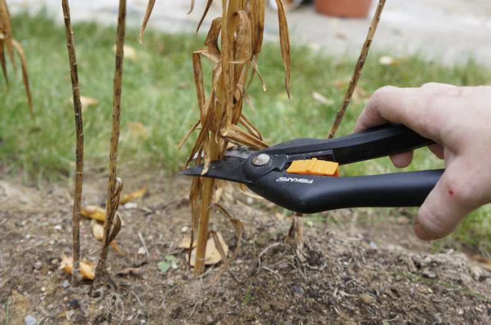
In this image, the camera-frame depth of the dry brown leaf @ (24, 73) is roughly 23.0 inches.
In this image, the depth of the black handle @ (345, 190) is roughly 16.7 inches.
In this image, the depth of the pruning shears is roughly 17.6 inches.
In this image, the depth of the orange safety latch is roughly 17.7 inches.
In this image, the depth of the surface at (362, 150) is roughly 18.4 inches.
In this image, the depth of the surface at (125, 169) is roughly 28.3 inches.
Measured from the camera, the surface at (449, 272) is 22.5 inches away.
